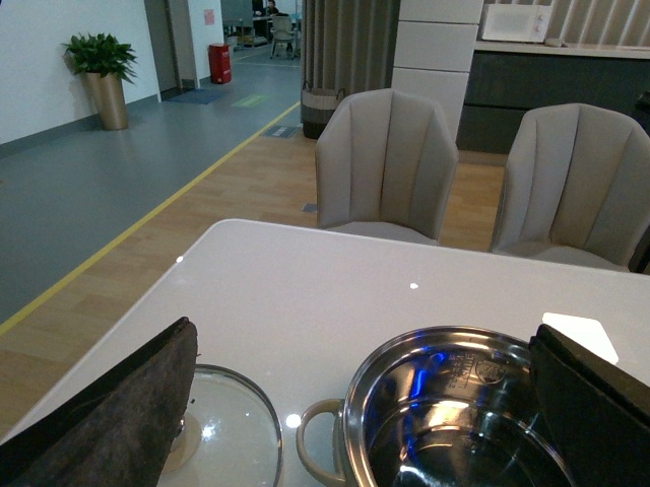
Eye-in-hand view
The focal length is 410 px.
Depth of the pot at (x=351, y=426) from the viewer? A rough figure will do. -> It's 0.32 metres away.
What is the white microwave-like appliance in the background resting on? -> The counter at the back
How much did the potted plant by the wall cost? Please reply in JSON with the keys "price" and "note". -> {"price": null, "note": "The photo doesn't show what the plant cost."}
How far away does point (x=467, y=301) sit from the point where this was shot? A rough figure will do. -> It's 0.67 metres away.
Estimate depth: point (x=313, y=282). A rough figure will do. -> It's about 0.71 metres away.
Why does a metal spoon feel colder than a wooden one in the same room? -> Metal conducts heat away from your hand faster than wood does, so it feels colder even at the same temperature.
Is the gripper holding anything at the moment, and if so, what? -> Nothing that can be seen between its jaws
